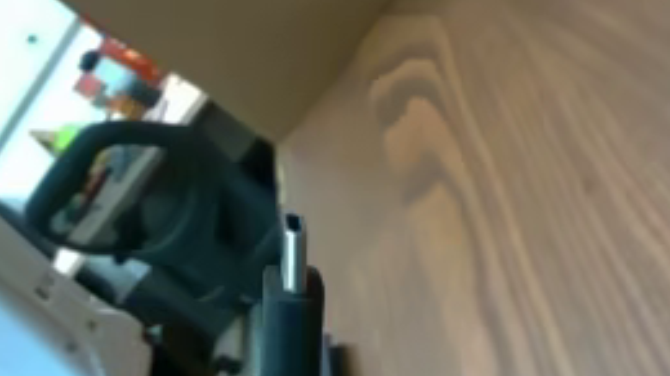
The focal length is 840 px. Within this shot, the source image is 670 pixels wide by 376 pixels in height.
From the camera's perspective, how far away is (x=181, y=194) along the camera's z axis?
196.5cm

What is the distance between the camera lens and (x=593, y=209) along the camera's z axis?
17.51 inches

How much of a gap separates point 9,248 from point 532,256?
0.272 m

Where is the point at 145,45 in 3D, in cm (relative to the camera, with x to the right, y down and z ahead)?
(-20.3, -15.3, 87.4)

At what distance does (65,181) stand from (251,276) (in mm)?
509

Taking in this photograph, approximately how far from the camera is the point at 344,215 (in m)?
0.701

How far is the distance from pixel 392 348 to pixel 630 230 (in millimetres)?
179

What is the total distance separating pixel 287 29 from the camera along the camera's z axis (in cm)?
87.4

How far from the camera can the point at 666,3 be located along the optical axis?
0.482 metres

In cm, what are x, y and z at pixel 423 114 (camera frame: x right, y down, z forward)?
(7.0, -6.0, 67.3)

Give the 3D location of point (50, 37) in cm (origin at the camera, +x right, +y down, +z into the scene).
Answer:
(-83.8, -44.3, 238.3)

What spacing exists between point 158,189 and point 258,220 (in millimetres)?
265

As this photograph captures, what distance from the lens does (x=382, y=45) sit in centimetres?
83.4

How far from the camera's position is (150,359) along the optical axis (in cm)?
40.4

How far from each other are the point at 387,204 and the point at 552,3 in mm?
190

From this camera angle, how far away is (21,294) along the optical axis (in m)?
0.347

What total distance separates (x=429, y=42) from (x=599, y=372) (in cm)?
41.2

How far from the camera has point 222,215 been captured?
1.931 m
